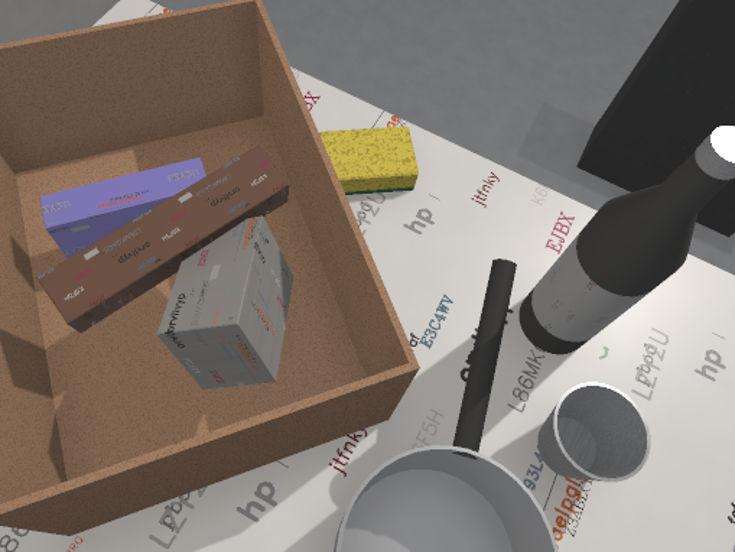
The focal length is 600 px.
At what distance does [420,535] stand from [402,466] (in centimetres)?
6.8

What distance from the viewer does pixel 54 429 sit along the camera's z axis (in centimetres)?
53.9

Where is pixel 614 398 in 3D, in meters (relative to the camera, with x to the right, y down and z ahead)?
(0.224, 0.111, 0.556)

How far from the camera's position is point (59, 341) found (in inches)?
23.12

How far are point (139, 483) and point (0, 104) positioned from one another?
398 mm

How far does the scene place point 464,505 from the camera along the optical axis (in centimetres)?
56.0

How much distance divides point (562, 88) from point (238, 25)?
170.6 centimetres

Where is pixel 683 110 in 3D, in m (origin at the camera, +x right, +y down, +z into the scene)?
(0.819, -0.429, 1.589)

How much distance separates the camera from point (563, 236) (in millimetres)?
705

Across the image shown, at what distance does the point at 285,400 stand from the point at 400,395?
13.7 centimetres

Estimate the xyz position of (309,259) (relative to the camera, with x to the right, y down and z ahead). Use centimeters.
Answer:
(-6.3, -1.8, 65.5)

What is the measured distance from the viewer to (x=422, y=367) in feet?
2.028

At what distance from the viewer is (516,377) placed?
62.4 cm

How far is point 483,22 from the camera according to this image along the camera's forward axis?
217.0cm

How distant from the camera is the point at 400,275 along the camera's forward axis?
2.171ft

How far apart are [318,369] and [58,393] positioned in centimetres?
24.8

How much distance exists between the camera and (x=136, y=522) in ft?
1.733
